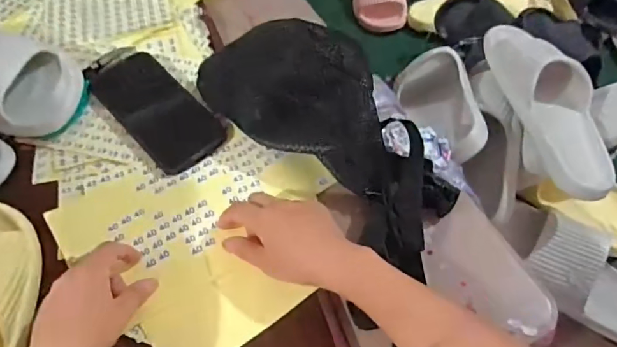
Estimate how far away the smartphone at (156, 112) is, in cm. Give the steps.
Edges: (108, 54), (204, 159)
True size across the view ≈ 15.7 cm
Apparent size = sqrt((204 - 108)^2 + (159 - 54)^2) = 142 px
Focal length ≈ 480 px
Distance = focal length * true size / apparent size = 480 * 15.7 / 142 = 53.1 cm
